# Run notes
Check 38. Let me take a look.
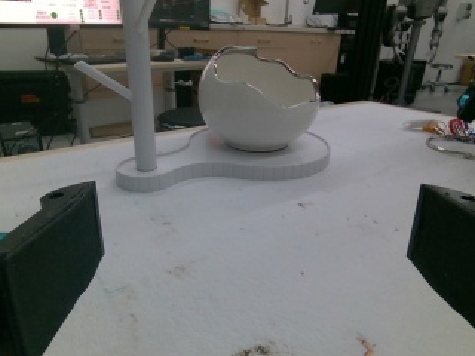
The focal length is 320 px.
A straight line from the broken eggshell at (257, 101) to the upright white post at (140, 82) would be 11.1cm long.
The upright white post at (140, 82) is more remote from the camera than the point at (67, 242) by 20.1cm.
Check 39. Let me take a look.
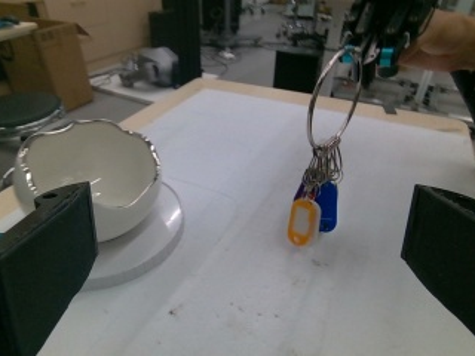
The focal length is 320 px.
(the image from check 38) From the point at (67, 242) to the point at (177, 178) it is 24.9cm.
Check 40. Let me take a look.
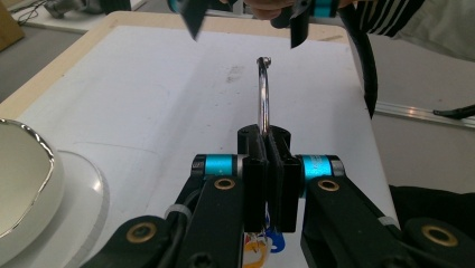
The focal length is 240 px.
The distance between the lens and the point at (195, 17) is 17.0cm.
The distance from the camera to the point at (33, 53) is 168.7cm.
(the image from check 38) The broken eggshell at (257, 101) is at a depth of 31.4cm.
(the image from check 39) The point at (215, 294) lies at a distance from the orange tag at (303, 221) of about 11.1cm.
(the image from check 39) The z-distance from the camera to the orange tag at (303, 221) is 32.6cm.
